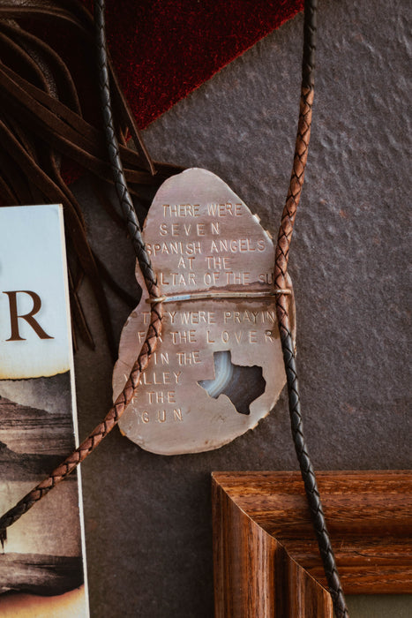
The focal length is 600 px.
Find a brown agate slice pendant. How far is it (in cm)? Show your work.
Position in the image: (203, 321)
Endpoints: (195, 451), (211, 173)
Size in pixels = sqrt((211 - 195)^2 + (451 - 173)^2) = 278 px
Actual size: about 8.4 cm
Depth = focal length * actual size / size in pixels = 600 * 8.4 / 278 = 18.1 cm
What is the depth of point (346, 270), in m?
0.188
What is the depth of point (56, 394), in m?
0.182
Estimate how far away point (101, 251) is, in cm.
18.7
